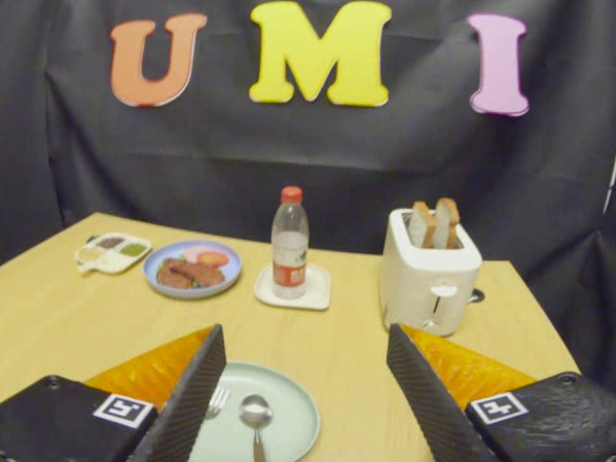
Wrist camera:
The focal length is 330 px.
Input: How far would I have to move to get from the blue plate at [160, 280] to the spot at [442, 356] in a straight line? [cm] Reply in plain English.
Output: 55.4 centimetres or so.
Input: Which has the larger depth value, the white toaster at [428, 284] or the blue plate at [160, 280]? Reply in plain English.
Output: The blue plate is further away.
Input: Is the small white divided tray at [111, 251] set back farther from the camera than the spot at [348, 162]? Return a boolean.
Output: false
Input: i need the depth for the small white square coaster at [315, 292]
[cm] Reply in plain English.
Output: Approximately 60.1 centimetres.
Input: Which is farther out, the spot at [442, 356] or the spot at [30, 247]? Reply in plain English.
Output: The more distant is the spot at [30, 247].
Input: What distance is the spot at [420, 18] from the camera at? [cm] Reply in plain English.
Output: About 60.2 centimetres from the camera.
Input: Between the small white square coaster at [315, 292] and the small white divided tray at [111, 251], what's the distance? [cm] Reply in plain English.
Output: They're about 44.9 centimetres apart.
